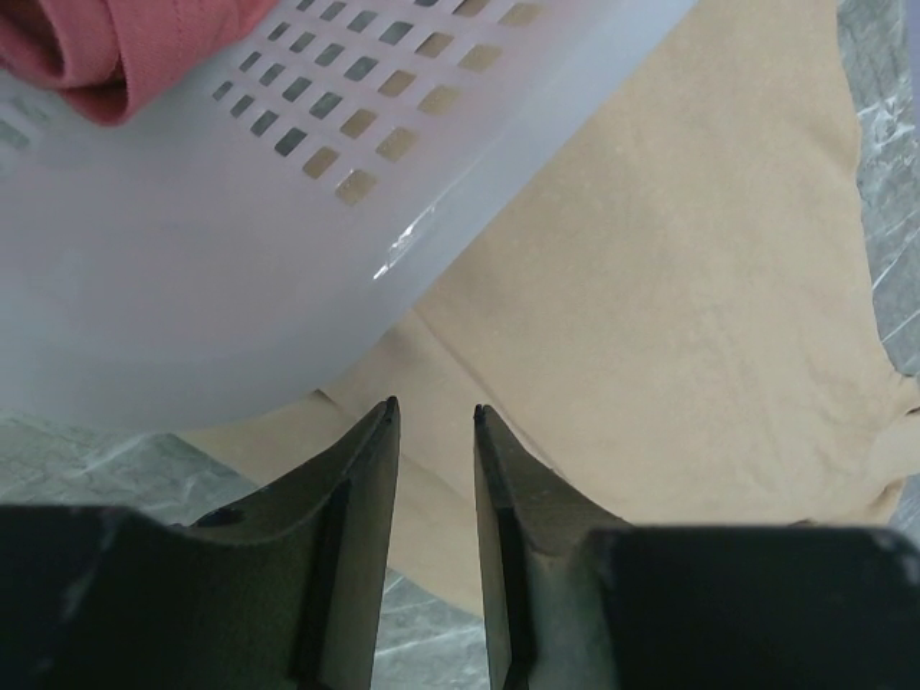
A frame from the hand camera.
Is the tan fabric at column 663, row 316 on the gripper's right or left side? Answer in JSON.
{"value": "right"}
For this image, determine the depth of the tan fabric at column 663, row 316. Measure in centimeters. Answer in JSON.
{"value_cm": 28.9}
